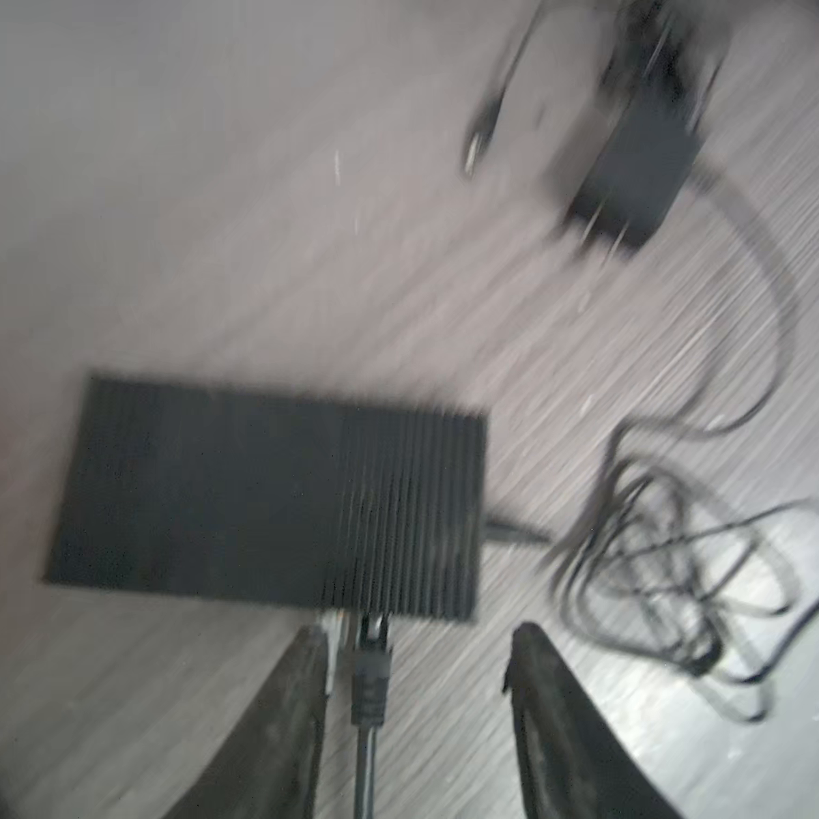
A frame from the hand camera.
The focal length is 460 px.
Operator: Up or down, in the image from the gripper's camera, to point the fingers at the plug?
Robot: Down, in the camera frame.
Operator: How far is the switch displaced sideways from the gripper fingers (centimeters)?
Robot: Probably 4.7 centimeters left.
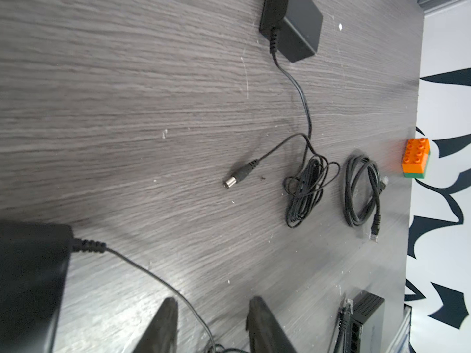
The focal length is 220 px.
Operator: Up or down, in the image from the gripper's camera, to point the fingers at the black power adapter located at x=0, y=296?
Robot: Up, in the camera frame.
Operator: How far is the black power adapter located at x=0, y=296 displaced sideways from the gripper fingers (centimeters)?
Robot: Probably 7.8 centimeters left.
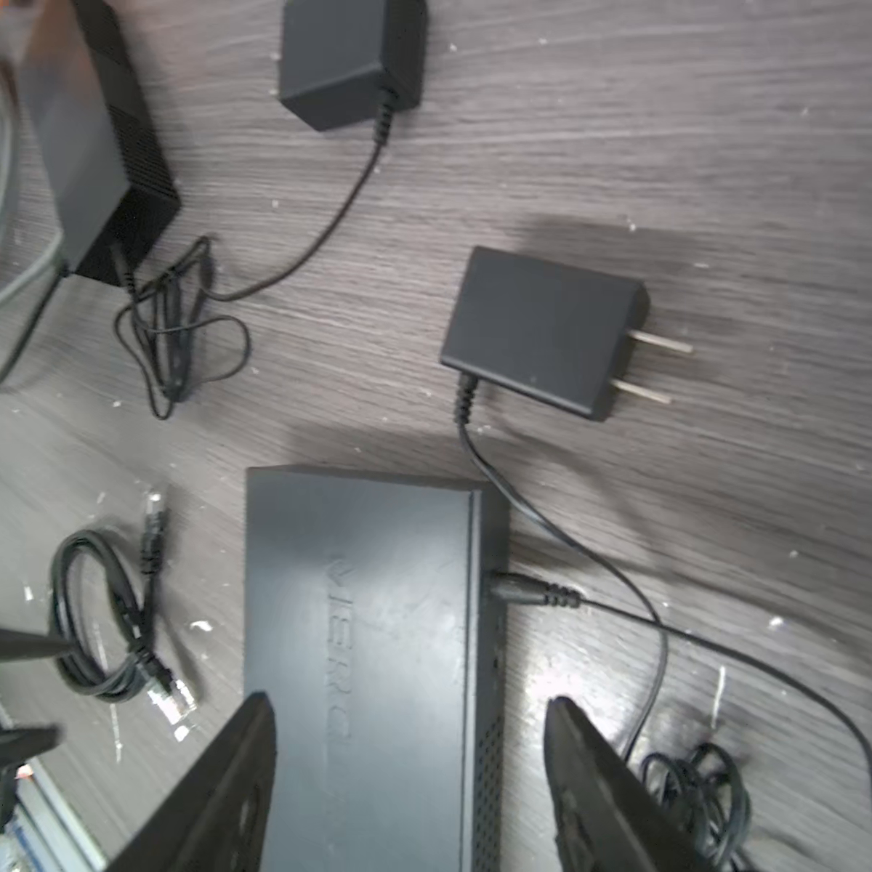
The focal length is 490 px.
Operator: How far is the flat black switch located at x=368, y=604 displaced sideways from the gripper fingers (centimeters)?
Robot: Probably 1.2 centimeters left.
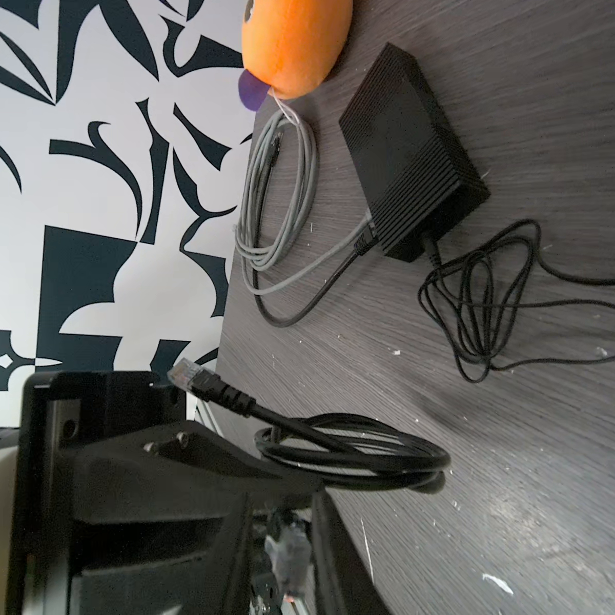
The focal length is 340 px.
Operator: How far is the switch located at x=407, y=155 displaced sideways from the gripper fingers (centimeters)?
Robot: Probably 8.8 centimeters right.
